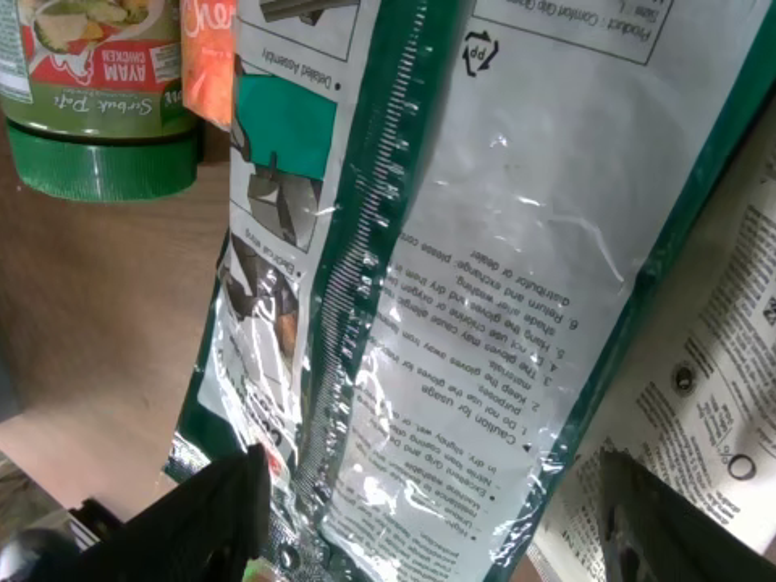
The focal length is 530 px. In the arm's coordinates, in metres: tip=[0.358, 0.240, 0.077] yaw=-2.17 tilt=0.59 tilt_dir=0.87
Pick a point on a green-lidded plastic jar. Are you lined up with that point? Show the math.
Green-lidded plastic jar: pixel (84, 54)
Spot straight below the gripper: (489, 408)
Gap right in the picture ≈ -0.153 m
Gap up in the picture ≈ 0.076 m
Picture right, in the arm's axes = (cos(yaw), sin(yaw)) = (cos(-2.17), sin(-2.17)) = (-0.564, -0.826)
Picture up, in the arm's axes = (-sin(yaw), cos(yaw)) = (0.826, -0.564)
Move = gap right × picture right + gap up × picture up = -0.153 × (-0.564, -0.826) + 0.076 × (0.826, -0.564) = (0.149, 0.084) m
Goal = tip + move = (0.358, 0.240) + (0.149, 0.084) = (0.507, 0.324) m
Distance to move = √(0.149² + 0.084²) = 0.171 m
Lined up (within 0.02 m)? 0.171 ≥ 0.02, so no
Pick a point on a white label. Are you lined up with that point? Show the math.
White label: pixel (5, 33)
Spot straight below the gripper: (489, 408)
Gap right in the picture ≈ -0.172 m
Gap up in the picture ≈ 0.083 m
Picture right, in the arm's axes = (cos(yaw), sin(yaw)) = (cos(-2.17), sin(-2.17)) = (-0.564, -0.826)
Picture up, in the arm's axes = (-sin(yaw), cos(yaw)) = (0.826, -0.564)
Move = gap right × picture right + gap up × picture up = -0.172 × (-0.564, -0.826) + 0.083 × (0.826, -0.564) = (0.166, 0.095) m
Goal = tip + move = (0.358, 0.240) + (0.166, 0.095) = (0.524, 0.335) m
Distance to move = √(0.166² + 0.095²) = 0.191 m
Lined up (within 0.02 m)? 0.191 ≥ 0.02, so no
